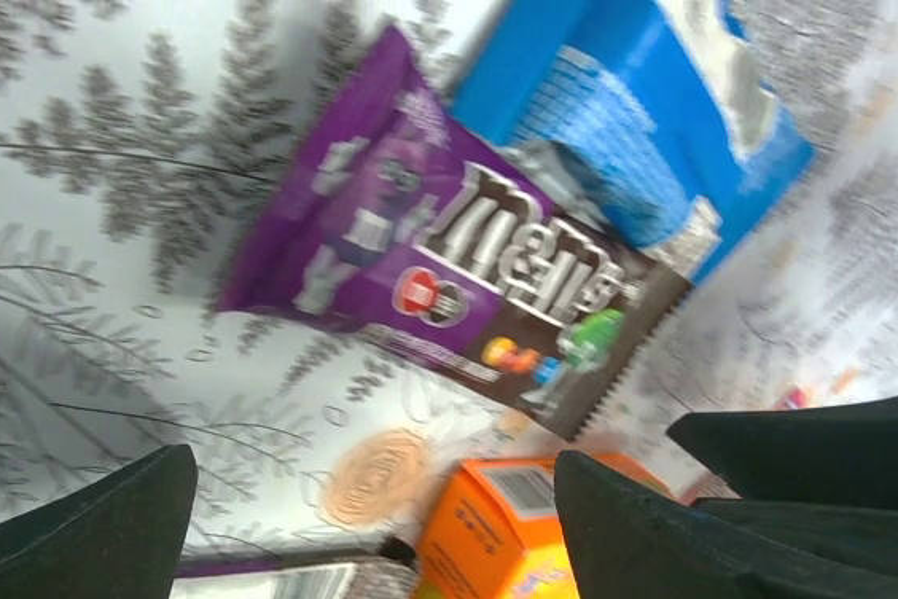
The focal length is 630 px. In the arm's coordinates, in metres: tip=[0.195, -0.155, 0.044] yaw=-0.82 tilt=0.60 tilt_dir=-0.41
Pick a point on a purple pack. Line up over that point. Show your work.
Purple pack: pixel (402, 238)
Where the gripper would land: (316, 399)
Error right in the image ≈ 0.015 m
Error up in the image ≈ 0.049 m
Image right, in the arm's axes = (cos(yaw), sin(yaw)) = (cos(-0.82), sin(-0.82)) = (0.682, -0.731)
Image up, in the arm's axes = (-sin(yaw), cos(yaw)) = (0.731, 0.682)
Move = error right * image right + error up * image up = 0.015 * (0.682, -0.731) + 0.049 * (0.731, 0.682) = (0.046, 0.022) m
Target = tip + move = (0.195, -0.155) + (0.046, 0.022) = (0.241, -0.133) m
Distance to move = sqrt(0.046^2 + 0.022^2) = 0.051 m
Lined up to begin with (within 0.02 m)? 0.051 >= 0.02, so no
